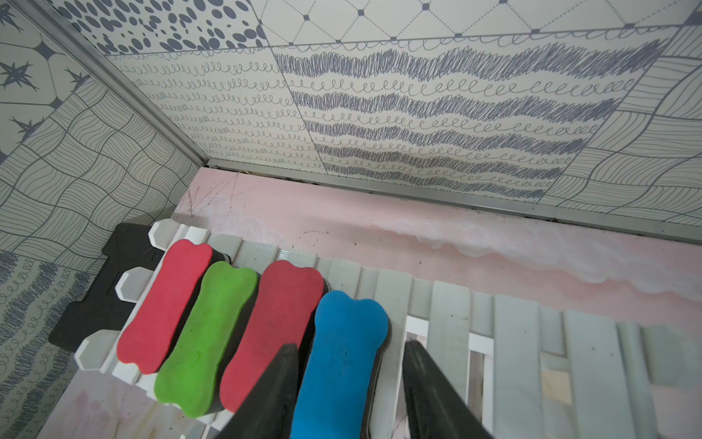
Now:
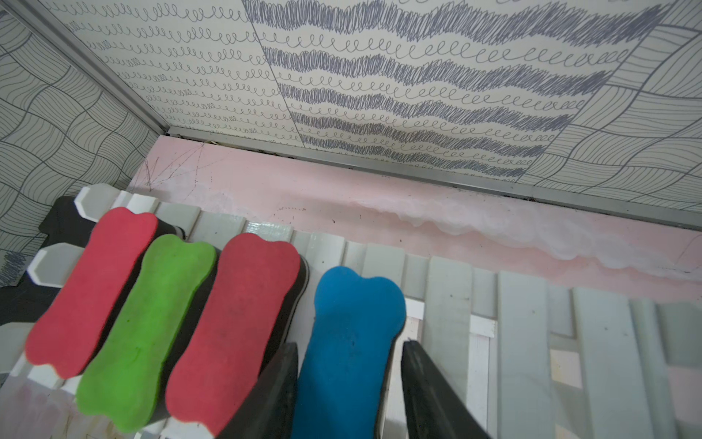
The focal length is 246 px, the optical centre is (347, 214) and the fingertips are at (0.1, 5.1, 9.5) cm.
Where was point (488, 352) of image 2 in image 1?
[486, 367]
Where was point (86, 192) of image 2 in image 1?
[156, 226]
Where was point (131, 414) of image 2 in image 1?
[194, 404]
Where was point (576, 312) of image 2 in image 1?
[566, 333]
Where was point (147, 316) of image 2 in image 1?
[206, 327]
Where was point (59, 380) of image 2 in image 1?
[135, 377]
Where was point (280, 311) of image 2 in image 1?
[308, 325]
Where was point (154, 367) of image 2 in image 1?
[211, 367]
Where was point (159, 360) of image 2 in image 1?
[215, 362]
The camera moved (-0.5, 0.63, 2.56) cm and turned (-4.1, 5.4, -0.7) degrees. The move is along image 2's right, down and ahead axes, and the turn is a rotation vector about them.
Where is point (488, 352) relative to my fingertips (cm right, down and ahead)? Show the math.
In image 1: (486, 367)
Lens distortion: small
With the camera's turn undone = (486, 367) rotated by (4.1, -5.4, 0.7) degrees = (451, 339)
Disparity in x = 451 − 488 = -37 px
Pixels from centre = 451 − 347 = 104 px
Depth = (focal length × move right − pixels from centre × move ahead) ÷ disparity = (246 × (-0.5) − 104 × 2.56) ÷ (-37) = (-123 − 266.24) ÷ (-37) = -389.24 ÷ (-37) = 10.5 cm
Right of the camera ≈ 6.1 cm
Down from the camera ≈ 5.5 cm
From the fingertips = (right, down, depth) − fingertips = (6.1, 5.5, 10.5) − (0.1, 5.1, 9.5) = (6.0, 0.4, 1.0) cm
Is that point where the fingertips would close? no
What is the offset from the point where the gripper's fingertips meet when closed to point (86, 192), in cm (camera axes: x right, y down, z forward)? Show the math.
In image 1: (156, 226)
Lens distortion: small
With the camera's turn undone = (156, 226) rotated by (4.1, -5.4, 0.7) degrees = (116, 206)
Disparity in x = 116 − 86 = 30 px
Pixels from centre = 116 − 347 = -231 px
Depth = (focal length × move right − pixels from centre × move ahead) ÷ disparity = (246 × (-0.5) − (-231) × 2.56) ÷ 30 = (-123 − (-591.36)) ÷ 30 = 468.36 ÷ 30 = 15.6 cm
Right of the camera = (x − centre x) × depth ÷ focal length = (86 − 347) × 15.6 ÷ 246 = -16.6 cm
Down from the camera = (y − centre y) × depth ÷ focal length = (192 − 214) × 15.6 ÷ 246 = -1.4 cm
From the fingertips = (right, down, depth) − fingertips = (-16.6, -1.4, 15.6) − (0.1, 5.1, 9.5) = (-16.7, -6.5, 6.1) cm
Is that point where the fingertips would close? no
